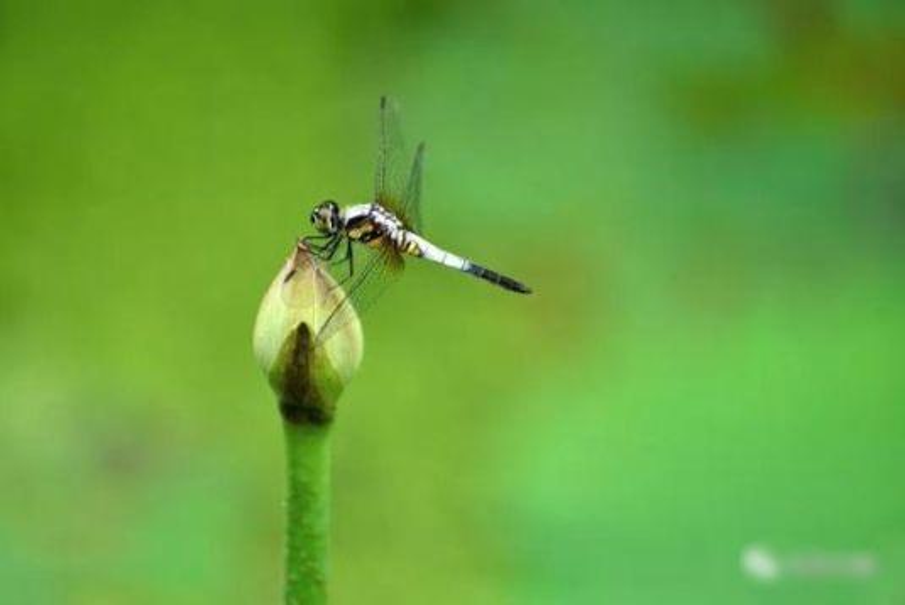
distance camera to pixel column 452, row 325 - 56.9 centimetres
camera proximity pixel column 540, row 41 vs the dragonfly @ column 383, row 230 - the dragonfly @ column 383, row 230
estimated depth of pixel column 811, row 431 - 55.1 centimetres
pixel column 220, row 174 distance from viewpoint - 58.8 centimetres
